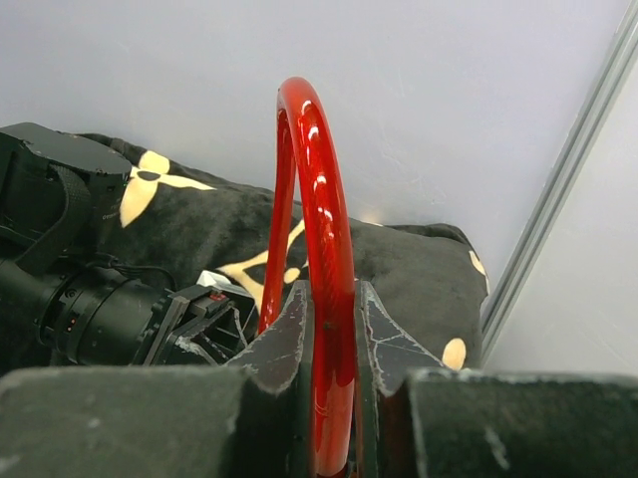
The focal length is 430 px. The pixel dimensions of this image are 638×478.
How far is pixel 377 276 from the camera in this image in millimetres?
508

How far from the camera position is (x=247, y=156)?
60.7cm

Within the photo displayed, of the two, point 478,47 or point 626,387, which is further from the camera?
point 478,47

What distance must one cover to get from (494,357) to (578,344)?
0.18m

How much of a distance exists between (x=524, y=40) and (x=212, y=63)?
44.5 cm

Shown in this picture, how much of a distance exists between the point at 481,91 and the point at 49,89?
577 millimetres

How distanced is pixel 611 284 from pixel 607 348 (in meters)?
0.09

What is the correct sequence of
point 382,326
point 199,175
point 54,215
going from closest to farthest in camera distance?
point 382,326, point 54,215, point 199,175

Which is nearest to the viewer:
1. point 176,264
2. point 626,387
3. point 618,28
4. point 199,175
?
point 626,387

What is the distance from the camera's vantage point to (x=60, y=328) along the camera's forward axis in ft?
0.82

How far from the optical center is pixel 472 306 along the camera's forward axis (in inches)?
22.44

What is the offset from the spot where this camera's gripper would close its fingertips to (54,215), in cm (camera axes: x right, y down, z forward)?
(-15.1, -3.0, 9.4)

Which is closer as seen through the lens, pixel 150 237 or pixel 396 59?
pixel 150 237

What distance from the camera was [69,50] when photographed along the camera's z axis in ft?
1.69

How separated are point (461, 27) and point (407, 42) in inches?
3.20

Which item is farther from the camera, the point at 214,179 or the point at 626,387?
the point at 214,179

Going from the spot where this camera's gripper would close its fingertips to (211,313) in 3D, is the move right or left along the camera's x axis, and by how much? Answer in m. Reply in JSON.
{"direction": "left", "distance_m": 0.074}

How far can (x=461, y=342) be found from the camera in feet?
1.76

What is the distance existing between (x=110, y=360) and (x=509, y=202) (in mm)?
667

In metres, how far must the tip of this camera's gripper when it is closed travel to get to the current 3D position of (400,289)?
0.38

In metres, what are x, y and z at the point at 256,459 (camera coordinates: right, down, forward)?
(-0.005, 0.018, 0.035)

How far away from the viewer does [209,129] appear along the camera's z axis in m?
0.58

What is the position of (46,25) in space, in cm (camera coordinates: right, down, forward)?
(-30.7, -24.2, 50.2)

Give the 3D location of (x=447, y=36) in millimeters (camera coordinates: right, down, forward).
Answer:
(180, -284, 591)

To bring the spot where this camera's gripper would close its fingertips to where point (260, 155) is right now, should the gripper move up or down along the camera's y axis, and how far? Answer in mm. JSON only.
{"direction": "up", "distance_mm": 134}

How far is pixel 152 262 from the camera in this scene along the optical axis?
443 millimetres

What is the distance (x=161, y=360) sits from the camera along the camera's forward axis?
224 millimetres
